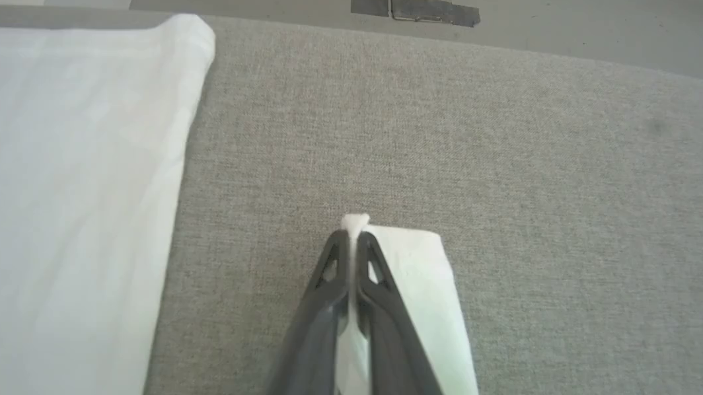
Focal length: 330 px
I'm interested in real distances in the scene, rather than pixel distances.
straight-line distance point 583,158 to point 146,146 = 189 mm
straight-line distance point 291,172 to point 532,250 = 103 mm
straight-line distance point 489,329 to point 487,111 = 96 mm
depth of point 489,329 = 121 mm
measured depth of point 291,172 = 131 mm
